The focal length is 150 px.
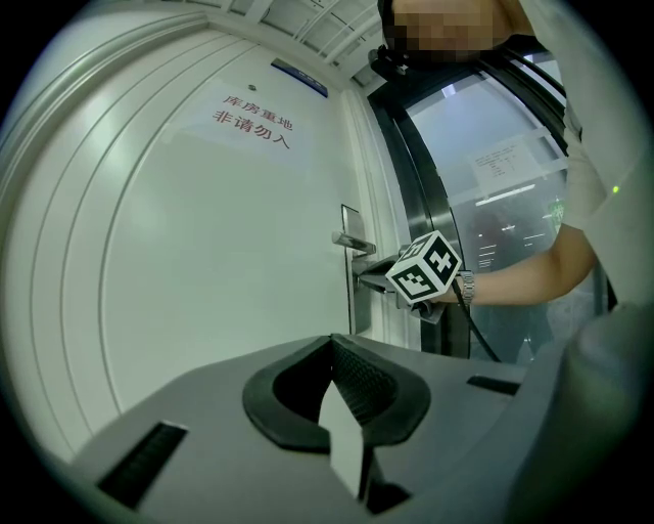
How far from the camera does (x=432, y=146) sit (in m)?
0.654

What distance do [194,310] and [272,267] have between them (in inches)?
5.25

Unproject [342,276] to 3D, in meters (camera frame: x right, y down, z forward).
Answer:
(0.033, 0.037, 0.349)

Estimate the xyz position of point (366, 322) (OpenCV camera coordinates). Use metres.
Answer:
(0.094, 0.155, 0.362)

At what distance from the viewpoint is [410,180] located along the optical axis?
0.680 meters

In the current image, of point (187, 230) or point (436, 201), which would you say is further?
point (436, 201)

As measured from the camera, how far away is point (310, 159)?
35.5cm

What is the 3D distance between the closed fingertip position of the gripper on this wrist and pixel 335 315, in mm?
214

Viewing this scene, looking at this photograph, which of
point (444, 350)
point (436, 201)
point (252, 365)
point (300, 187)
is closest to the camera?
point (252, 365)

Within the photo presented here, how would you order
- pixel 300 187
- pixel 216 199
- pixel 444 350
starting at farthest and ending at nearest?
pixel 444 350, pixel 300 187, pixel 216 199

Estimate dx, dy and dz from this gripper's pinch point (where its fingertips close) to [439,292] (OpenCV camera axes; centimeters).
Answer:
(13.8, -1.2, 6.5)

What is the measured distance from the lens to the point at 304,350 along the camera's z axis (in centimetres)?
8.2

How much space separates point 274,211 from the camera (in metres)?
0.270

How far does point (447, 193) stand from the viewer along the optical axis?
1.996 ft

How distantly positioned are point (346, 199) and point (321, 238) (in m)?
0.168

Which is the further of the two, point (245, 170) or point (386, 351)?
point (245, 170)

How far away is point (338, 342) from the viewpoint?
0.309 ft

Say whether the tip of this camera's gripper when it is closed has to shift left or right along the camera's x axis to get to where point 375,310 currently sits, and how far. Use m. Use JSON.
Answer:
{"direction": "right", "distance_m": 0.114}

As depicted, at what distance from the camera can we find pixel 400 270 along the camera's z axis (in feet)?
0.669

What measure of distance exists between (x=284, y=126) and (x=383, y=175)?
1.212 ft

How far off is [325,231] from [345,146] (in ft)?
1.246

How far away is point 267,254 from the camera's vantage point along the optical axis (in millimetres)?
248

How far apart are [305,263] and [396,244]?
1.006ft

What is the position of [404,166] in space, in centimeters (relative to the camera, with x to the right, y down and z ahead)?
(40.6, -50.7, 70.5)

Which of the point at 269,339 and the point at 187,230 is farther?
the point at 269,339

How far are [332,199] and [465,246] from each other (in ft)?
2.020

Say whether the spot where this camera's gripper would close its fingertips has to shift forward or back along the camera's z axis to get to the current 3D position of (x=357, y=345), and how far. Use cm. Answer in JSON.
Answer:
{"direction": "back", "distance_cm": 2.2}
